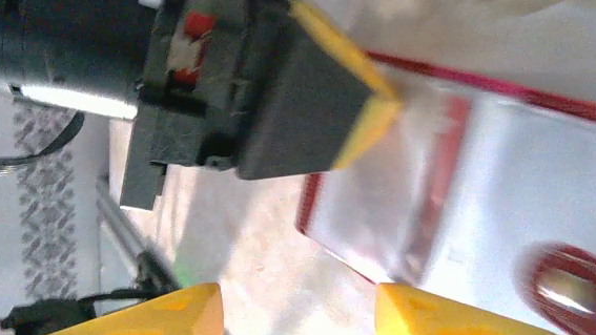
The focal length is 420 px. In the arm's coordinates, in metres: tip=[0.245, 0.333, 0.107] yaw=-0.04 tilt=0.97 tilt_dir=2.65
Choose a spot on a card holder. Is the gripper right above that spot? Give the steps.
Card holder: pixel (550, 164)
Spot straight below the gripper: (497, 231)
Gap right in the image ≈ 0.016 m
Gap up in the image ≈ 0.026 m
Image right, in the arm's axes = (cos(yaw), sin(yaw)) = (cos(-0.04), sin(-0.04)) = (0.999, -0.040)
Image up, in the arm's axes = (-sin(yaw), cos(yaw)) = (0.040, 0.999)
Move = gap right * image right + gap up * image up = 0.016 * (0.999, -0.040) + 0.026 * (0.040, 0.999) = (0.017, 0.025) m
Goal = tip + move = (0.245, 0.333) + (0.017, 0.025) = (0.262, 0.358) m
Distance to move = sqrt(0.017^2 + 0.025^2) = 0.030 m
Lined up (within 0.02 m)? 0.030 >= 0.02, so no
